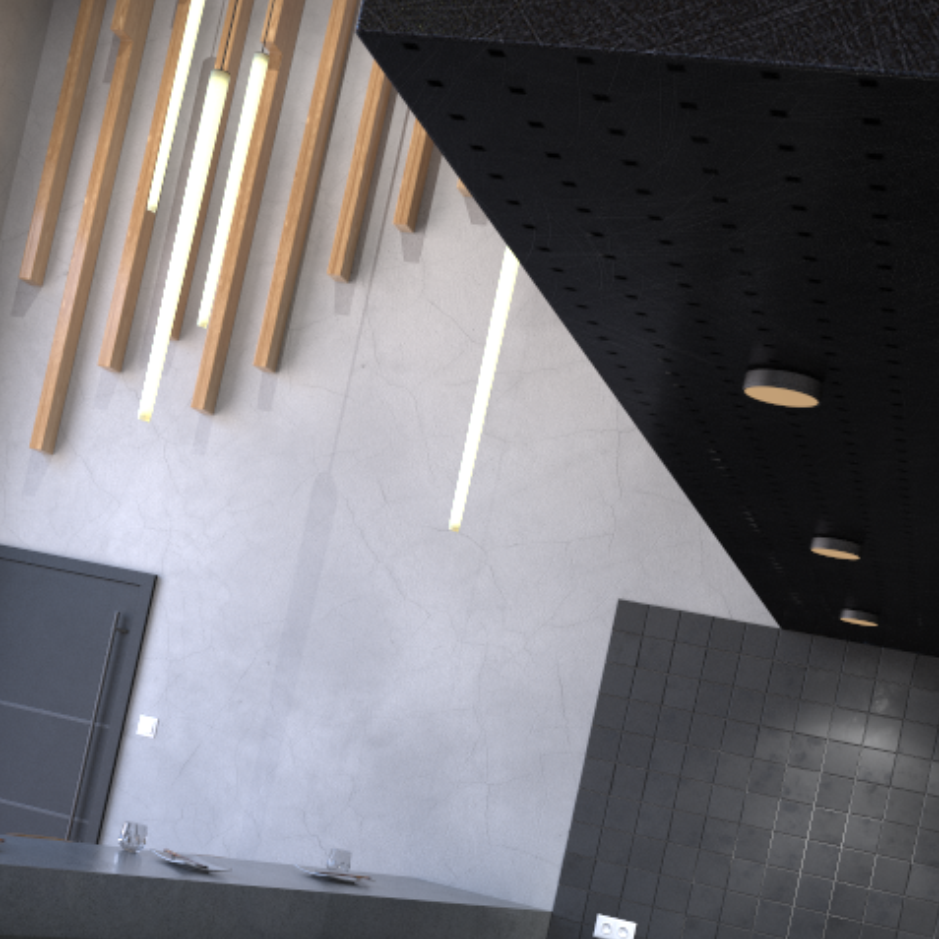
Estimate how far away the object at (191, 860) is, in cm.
536.8
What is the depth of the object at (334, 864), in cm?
601.4
